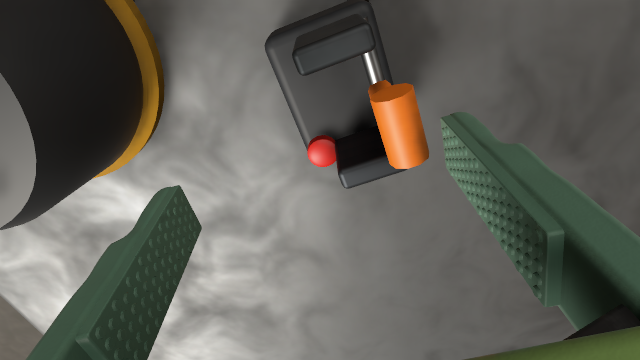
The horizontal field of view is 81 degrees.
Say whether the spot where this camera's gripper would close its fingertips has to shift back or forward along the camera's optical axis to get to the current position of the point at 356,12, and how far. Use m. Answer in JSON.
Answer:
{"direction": "forward", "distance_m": 0.040}

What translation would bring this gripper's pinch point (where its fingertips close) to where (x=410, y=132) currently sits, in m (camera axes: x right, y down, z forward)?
(0.036, -0.016, -0.011)

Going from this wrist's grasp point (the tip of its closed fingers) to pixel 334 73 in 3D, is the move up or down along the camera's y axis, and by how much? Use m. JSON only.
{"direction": "up", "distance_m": 0.055}

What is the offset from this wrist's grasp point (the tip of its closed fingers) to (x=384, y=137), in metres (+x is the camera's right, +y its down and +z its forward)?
(0.027, -0.014, -0.005)

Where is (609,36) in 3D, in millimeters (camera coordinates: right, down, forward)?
(176, -87, 228)

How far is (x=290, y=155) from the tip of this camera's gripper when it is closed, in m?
0.119

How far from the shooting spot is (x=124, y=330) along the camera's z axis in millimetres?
96

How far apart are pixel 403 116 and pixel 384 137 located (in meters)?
0.012

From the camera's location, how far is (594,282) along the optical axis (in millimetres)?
68

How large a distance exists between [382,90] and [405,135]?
0.065ft

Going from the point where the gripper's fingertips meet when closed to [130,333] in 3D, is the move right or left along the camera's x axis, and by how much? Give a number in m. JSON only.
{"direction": "left", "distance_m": 0.047}

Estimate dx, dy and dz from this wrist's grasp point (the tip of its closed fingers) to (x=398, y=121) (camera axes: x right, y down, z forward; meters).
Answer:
(0.031, -0.019, -0.013)

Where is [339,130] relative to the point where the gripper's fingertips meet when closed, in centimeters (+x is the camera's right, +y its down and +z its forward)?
(1.4, -2.7, 7.0)

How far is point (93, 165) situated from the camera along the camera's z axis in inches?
7.68

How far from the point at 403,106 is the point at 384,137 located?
1.5 cm

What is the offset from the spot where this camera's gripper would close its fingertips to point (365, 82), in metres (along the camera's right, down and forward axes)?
(0.027, -0.051, 0.057)

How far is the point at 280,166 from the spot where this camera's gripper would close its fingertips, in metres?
0.124

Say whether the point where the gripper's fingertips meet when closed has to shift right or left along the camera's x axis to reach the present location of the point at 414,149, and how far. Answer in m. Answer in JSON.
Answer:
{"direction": "right", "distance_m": 0.038}

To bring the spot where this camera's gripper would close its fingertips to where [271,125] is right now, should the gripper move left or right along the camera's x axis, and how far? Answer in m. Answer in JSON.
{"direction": "left", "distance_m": 0.030}

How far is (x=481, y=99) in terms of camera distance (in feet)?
0.806
